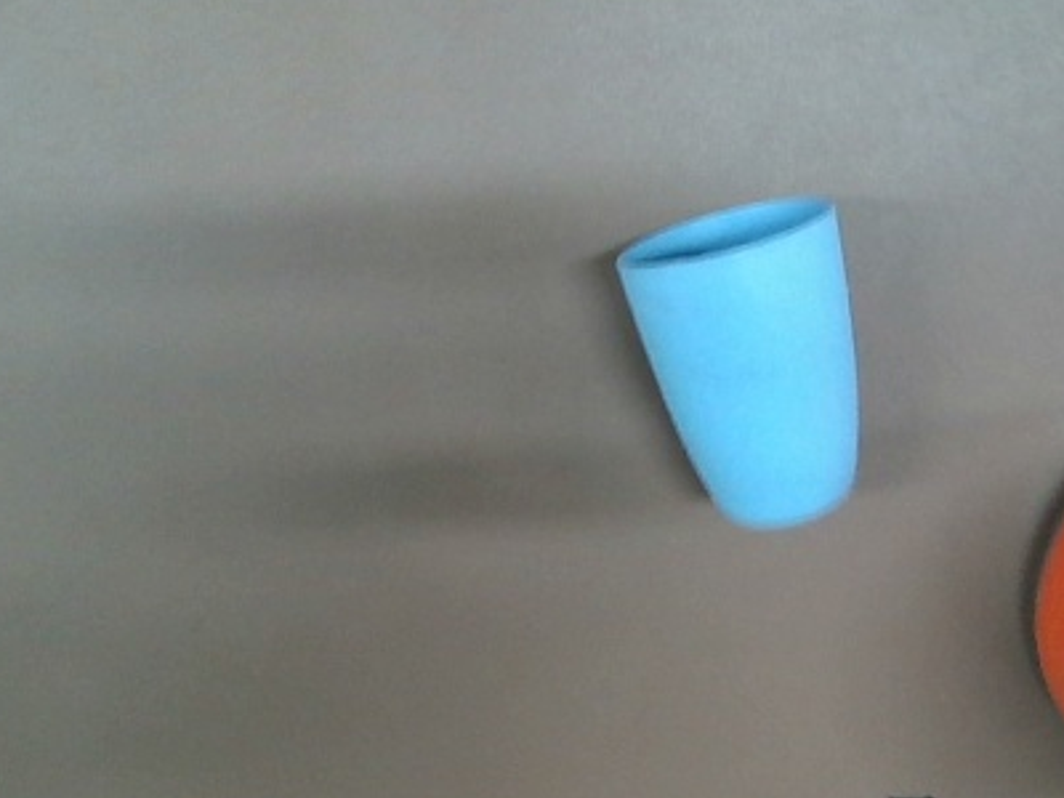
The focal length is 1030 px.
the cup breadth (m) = 0.07
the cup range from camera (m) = 0.34
